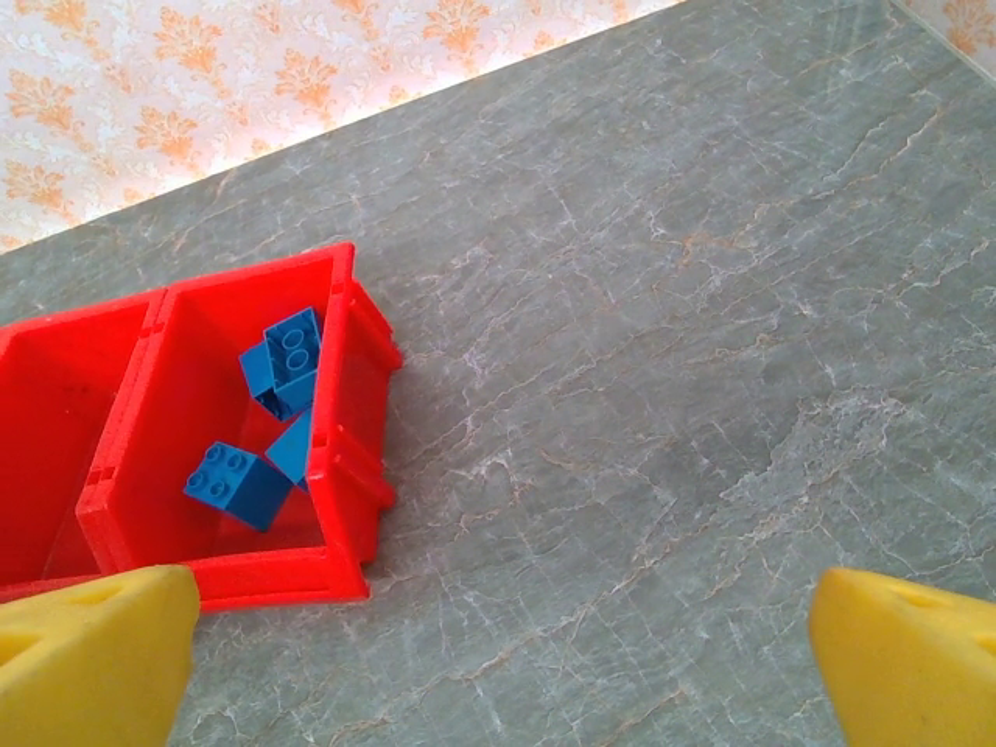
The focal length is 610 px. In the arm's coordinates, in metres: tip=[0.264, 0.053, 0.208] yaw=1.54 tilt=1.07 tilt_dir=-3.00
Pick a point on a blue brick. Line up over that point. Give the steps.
Blue brick: pixel (234, 481)
Going straight down, the gripper lands at: (647, 707)
Error right in the picture ≈ -0.194 m
Error up in the picture ≈ 0.105 m
Picture right, in the arm's axes = (cos(yaw), sin(yaw)) = (cos(1.54), sin(1.54)) = (0.031, 1.000)
Picture up, in the arm's axes = (-sin(yaw), cos(yaw)) = (-1.000, 0.031)
Move = error right × picture right + error up × picture up = -0.194 × (0.031, 1.000) + 0.105 × (-1.000, 0.031) = (-0.111, -0.191) m
Target = tip + move = (0.264, 0.053) + (-0.111, -0.191) = (0.153, -0.138) m
Distance to move = √((-0.111)² + (-0.191)²) = 0.221 m
Lined up before the move (within 0.02 m)? 0.221 ≥ 0.02, so no
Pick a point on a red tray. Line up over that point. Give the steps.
Red tray: pixel (98, 364)
Going straight down, the gripper lands at: (647, 707)
Error right in the picture ≈ -0.329 m
Error up in the picture ≈ 0.204 m
Picture right, in the arm's axes = (cos(yaw), sin(yaw)) = (cos(1.54), sin(1.54)) = (0.031, 1.000)
Picture up, in the arm's axes = (-sin(yaw), cos(yaw)) = (-1.000, 0.031)
Move = error right × picture right + error up × picture up = -0.329 × (0.031, 1.000) + 0.204 × (-1.000, 0.031) = (-0.214, -0.323) m
Target = tip + move = (0.264, 0.053) + (-0.214, -0.323) = (0.050, -0.270) m
Distance to move = √((-0.214)² + (-0.323)²) = 0.387 m
Lined up before the move (within 0.02 m)? 0.387 ≥ 0.02, so no
